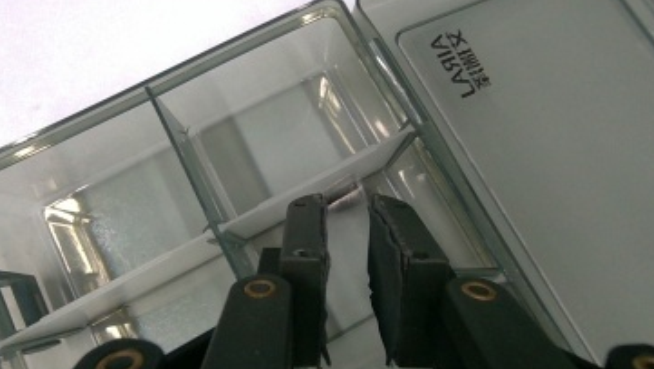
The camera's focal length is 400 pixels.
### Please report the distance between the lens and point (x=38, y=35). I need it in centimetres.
About 15.9 cm.

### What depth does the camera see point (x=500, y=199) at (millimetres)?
It's 151 mm away.

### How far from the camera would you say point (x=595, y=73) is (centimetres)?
About 16.6 cm.

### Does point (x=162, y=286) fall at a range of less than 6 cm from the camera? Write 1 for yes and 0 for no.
0

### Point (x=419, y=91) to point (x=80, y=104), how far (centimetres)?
Looks like 13.2 cm.

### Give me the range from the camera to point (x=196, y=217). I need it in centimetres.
Looks like 14.6 cm.

